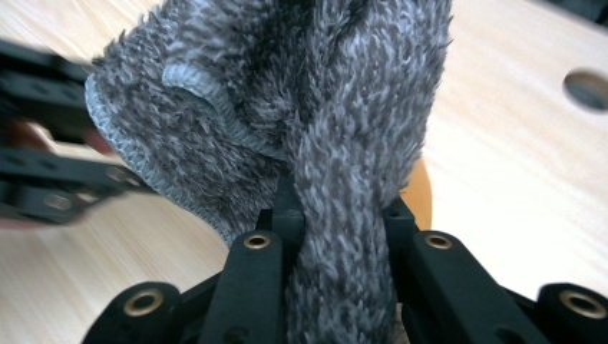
1. How far is it from the point at x=575, y=283 over to the fuzzy grey cloth near x=287, y=108? (Use 'not visible' if it's out of view.)
About 25.1 cm.
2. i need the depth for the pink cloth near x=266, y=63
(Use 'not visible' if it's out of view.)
not visible
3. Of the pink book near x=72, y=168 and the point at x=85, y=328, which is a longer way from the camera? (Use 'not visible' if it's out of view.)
not visible
